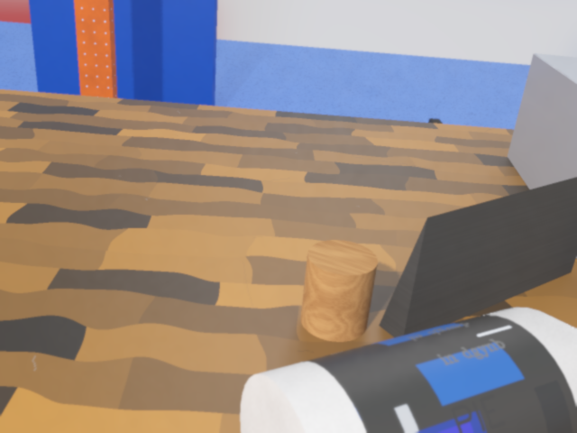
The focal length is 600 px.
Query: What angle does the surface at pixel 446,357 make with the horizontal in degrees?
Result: 2
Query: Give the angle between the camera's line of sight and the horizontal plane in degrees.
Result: 26
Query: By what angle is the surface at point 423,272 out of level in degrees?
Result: 90
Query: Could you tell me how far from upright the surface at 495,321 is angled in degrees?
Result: 72
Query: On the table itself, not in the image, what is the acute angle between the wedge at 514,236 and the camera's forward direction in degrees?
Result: 53
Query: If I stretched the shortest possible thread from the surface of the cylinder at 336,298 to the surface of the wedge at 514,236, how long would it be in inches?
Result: 0.2
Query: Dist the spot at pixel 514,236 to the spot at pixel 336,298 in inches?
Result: 3.8
